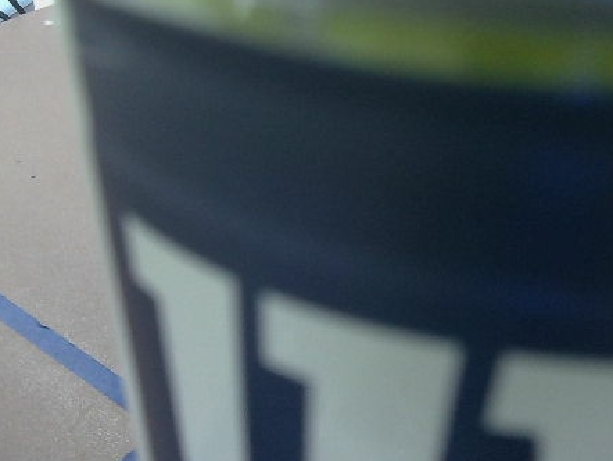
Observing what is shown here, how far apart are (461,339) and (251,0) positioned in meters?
0.10

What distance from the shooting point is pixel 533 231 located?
0.13 meters

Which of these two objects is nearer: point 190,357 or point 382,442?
point 382,442

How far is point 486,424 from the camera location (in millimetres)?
131

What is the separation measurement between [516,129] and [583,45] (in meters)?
0.03

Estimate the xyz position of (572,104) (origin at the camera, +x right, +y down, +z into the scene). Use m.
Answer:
(0.057, -0.027, 0.137)

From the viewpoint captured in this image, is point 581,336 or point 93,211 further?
point 93,211

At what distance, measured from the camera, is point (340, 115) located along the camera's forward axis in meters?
0.14

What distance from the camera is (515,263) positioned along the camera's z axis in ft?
0.44

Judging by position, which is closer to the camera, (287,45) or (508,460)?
(508,460)

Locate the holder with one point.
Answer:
(418,313)

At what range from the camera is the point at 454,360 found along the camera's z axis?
0.13m

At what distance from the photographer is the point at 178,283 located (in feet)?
0.54

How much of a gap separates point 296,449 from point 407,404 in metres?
0.03

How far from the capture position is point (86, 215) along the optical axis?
1.150 ft

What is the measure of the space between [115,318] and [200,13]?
16.6 centimetres

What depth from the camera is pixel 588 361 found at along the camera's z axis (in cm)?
13.3

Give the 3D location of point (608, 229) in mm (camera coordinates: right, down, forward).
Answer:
(63, 0, 134)
